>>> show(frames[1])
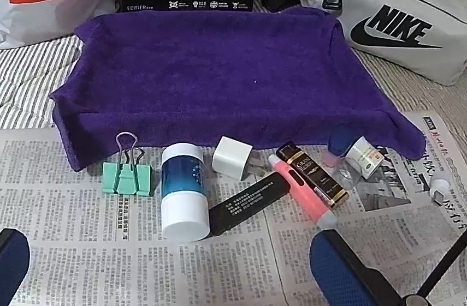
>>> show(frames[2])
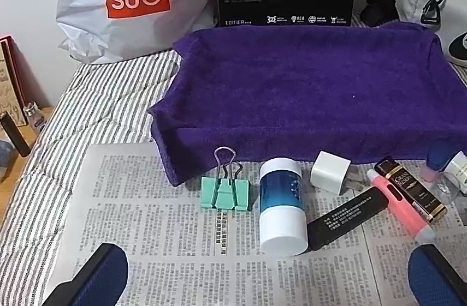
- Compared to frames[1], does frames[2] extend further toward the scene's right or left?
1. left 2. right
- 1
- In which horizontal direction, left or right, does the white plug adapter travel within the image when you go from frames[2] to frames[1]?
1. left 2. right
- 1
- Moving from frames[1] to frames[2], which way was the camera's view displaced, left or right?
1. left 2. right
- 1
